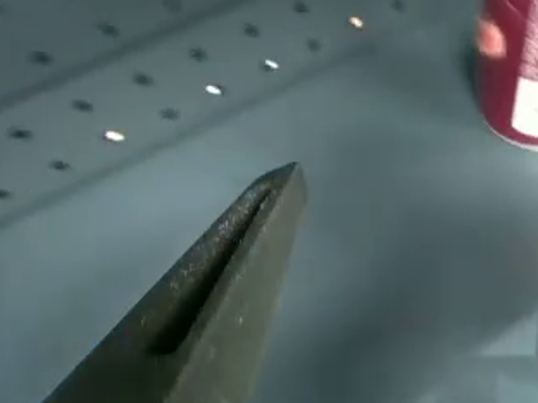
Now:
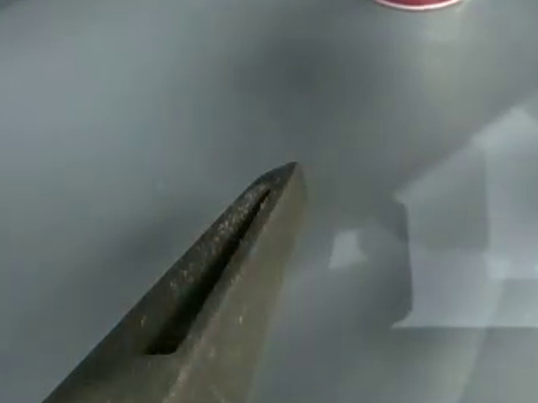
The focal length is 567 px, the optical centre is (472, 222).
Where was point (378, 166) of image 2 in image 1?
[499, 296]
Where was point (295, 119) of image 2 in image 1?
[429, 247]
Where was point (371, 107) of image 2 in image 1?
[494, 240]
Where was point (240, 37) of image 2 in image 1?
[384, 168]
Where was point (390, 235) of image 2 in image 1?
[509, 362]
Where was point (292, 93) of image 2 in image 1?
[426, 223]
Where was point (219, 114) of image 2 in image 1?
[364, 238]
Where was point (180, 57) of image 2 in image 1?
[333, 184]
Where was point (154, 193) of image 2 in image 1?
[306, 307]
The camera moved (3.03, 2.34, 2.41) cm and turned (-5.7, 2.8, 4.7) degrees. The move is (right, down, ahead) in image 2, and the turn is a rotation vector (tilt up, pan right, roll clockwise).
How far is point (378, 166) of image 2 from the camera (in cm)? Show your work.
Same point in image 1: (499, 296)
Lens distortion: small
Corrected for the turn = (499, 296) rotated by (5.7, -2.8, -4.7) degrees = (475, 238)
Disparity in x = 475 - 378 = 97 px
Pixels from centre = 475 - 472 = 3 px
Depth = (focal length * move right - pixels from centre * move ahead) / disparity = (567 * 3.03 - 3 * 2.41) / 97 = (1718.01 - 7.23) / 97 = 1710.78 / 97 = 17.6 cm
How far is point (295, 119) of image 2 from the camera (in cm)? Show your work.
Same point in image 1: (429, 247)
Lens distortion: small
Corrected for the turn = (429, 247) rotated by (5.7, -2.8, -4.7) degrees = (401, 195)
Disparity in x = 401 - 295 = 106 px
Pixels from centre = 401 - 472 = -71 px
Depth = (focal length * move right - pixels from centre * move ahead) / disparity = (567 * 3.03 - (-71) * 2.41) / 106 = (1718.01 - (-171.11)) / 106 = 1889.12 / 106 = 17.8 cm
